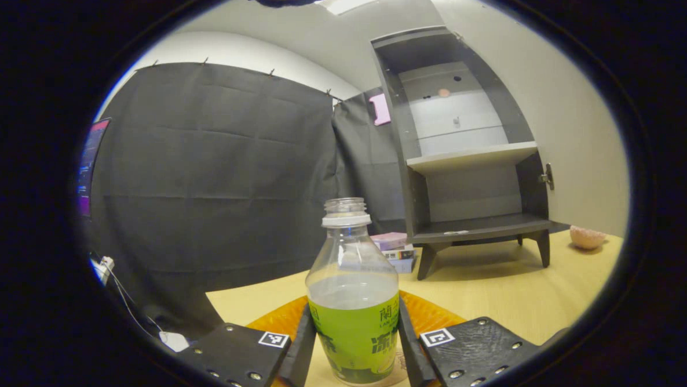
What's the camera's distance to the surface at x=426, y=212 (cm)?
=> The camera is 57.5 cm from the surface at x=426, y=212.
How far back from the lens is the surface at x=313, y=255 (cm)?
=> Close to 105.5 cm.
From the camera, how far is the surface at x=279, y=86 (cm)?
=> 112.8 cm or so.
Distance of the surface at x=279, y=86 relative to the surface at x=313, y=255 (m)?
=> Around 1.385 m, point to point.
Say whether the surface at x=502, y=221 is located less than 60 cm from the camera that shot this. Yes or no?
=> yes
